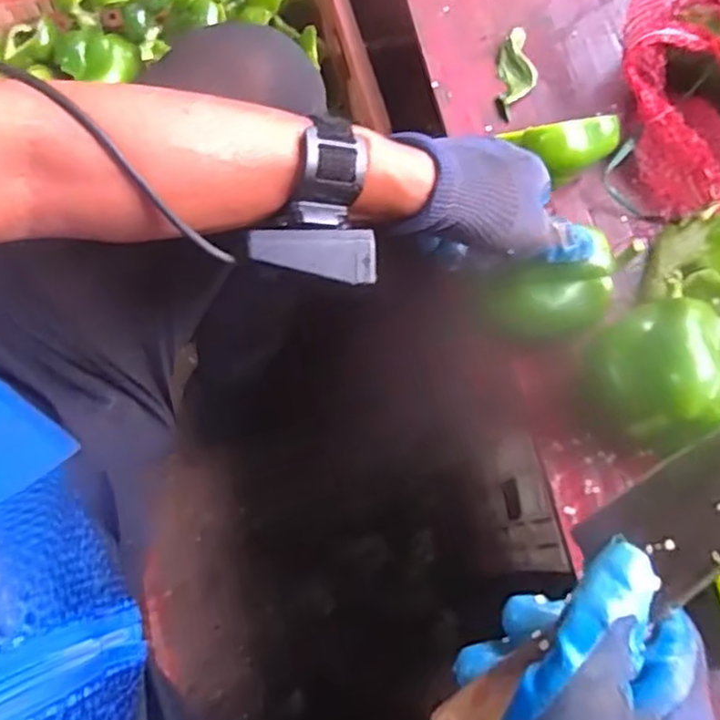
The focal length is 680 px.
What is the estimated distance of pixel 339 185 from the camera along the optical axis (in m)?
0.35

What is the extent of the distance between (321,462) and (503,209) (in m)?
0.48

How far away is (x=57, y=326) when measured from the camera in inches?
16.71

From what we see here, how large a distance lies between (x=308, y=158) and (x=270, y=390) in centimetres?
49.3

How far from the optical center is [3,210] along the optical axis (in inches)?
11.50

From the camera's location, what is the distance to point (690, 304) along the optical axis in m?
0.44

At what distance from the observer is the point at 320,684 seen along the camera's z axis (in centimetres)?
77.2

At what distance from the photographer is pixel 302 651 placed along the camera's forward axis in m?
0.78

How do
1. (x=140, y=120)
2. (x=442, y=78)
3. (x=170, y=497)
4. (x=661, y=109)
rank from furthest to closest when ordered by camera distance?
1. (x=170, y=497)
2. (x=442, y=78)
3. (x=661, y=109)
4. (x=140, y=120)

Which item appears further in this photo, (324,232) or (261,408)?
(261,408)

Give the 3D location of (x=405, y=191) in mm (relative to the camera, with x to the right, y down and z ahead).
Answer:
(24, -93, 364)

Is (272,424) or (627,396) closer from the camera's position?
(627,396)

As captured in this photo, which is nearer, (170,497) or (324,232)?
(324,232)

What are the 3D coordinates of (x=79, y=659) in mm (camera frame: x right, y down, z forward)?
(-118, 119, 311)

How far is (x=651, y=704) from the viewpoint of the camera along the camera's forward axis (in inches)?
11.91

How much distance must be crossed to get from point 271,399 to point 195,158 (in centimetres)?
50.9

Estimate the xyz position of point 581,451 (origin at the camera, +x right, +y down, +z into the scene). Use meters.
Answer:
(0.142, 0.052, 0.484)

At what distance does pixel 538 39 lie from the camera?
576mm

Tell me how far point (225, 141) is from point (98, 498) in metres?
0.25

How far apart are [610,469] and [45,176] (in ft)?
1.26

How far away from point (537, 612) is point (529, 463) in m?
0.33

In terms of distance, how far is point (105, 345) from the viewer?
17.39 inches

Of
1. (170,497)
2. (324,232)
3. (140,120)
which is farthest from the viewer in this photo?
(170,497)
